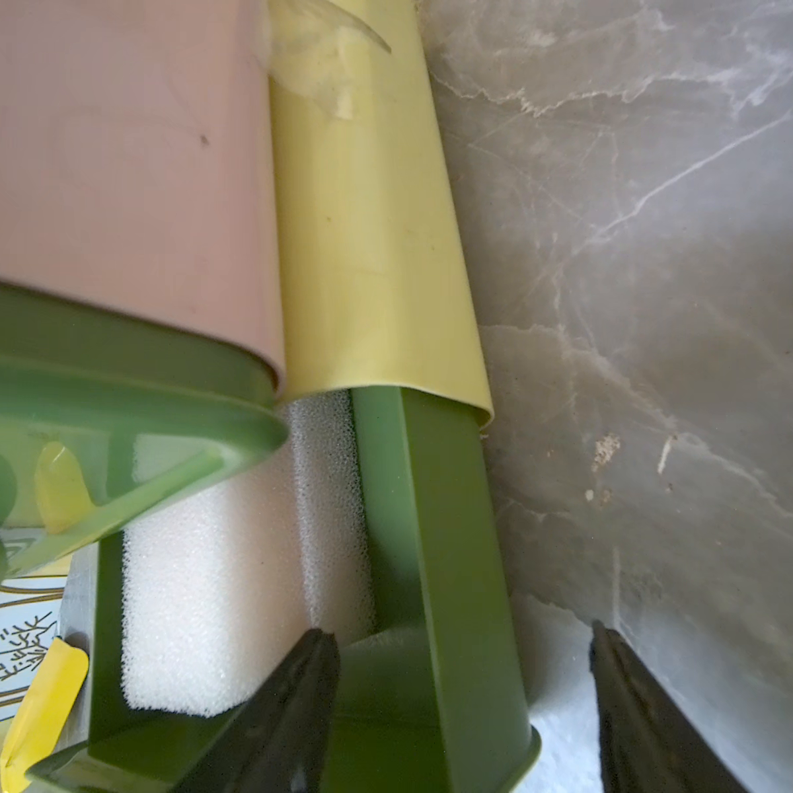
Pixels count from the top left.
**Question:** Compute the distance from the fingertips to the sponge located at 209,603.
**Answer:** About 2.9 in

